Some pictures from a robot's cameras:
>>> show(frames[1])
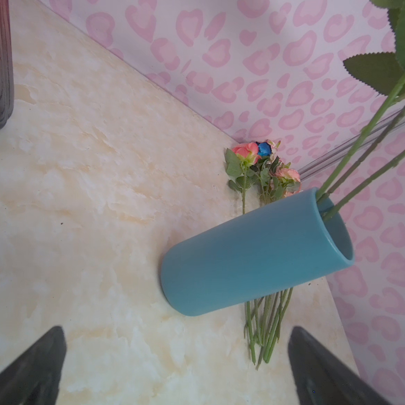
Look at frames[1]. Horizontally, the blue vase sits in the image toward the right.
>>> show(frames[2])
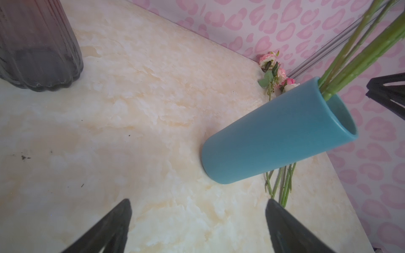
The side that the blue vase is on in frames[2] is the right.
